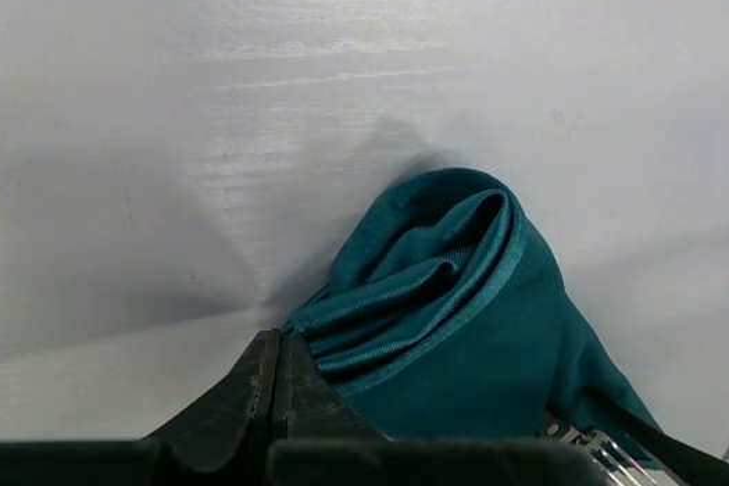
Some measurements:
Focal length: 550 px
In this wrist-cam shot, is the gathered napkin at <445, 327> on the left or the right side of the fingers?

Right!

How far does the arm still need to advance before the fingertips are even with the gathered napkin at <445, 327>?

Estimated 0.8 cm.

